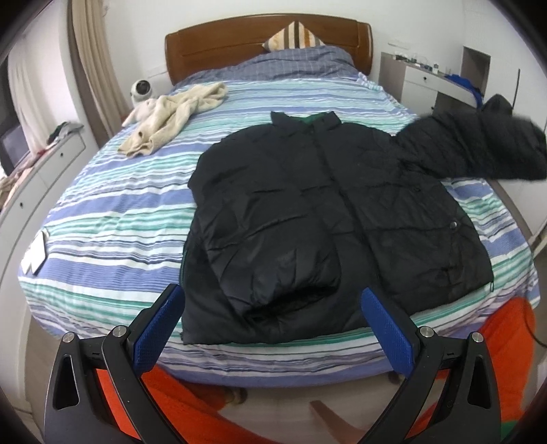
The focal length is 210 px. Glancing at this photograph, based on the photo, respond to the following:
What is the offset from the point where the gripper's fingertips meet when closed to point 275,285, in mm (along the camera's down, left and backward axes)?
(17, -3, -50)

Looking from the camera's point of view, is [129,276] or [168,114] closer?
[129,276]

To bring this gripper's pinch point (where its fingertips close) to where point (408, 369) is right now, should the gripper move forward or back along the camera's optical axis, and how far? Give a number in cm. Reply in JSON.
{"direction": "back", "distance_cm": 7.9}

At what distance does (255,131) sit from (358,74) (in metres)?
1.226

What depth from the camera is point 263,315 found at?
0.202 metres

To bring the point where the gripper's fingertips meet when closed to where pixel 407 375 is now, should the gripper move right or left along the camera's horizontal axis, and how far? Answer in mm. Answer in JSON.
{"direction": "right", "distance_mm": 50}

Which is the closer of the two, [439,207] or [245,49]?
[439,207]

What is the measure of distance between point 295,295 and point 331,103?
85.6 cm

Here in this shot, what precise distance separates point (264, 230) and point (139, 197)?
344mm

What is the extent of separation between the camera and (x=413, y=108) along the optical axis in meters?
1.305

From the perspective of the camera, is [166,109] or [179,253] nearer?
[179,253]

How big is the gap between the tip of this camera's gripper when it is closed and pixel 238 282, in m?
0.076

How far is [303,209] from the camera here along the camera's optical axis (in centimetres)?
26.5

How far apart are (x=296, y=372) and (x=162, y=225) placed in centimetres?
32.6

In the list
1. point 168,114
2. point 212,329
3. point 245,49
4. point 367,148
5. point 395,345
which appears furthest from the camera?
point 245,49

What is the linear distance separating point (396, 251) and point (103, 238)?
1.686 ft

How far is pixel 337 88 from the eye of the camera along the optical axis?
0.952 metres

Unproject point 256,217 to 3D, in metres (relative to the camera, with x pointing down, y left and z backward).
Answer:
(-0.012, 0.021, -0.266)

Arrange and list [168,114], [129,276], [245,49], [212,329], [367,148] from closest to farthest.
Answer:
1. [212,329]
2. [129,276]
3. [367,148]
4. [168,114]
5. [245,49]

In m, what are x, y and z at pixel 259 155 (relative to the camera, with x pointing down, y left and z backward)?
(-0.139, 0.026, -0.395)

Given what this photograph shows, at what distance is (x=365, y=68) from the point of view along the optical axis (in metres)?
1.318

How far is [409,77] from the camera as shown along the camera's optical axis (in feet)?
3.599

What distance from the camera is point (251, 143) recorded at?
0.441 metres

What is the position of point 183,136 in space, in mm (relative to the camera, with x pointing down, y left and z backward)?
(-290, 286, -586)

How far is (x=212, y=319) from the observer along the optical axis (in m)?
0.197

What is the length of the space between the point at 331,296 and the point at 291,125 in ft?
1.591

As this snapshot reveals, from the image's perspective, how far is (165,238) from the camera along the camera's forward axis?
0.323 meters
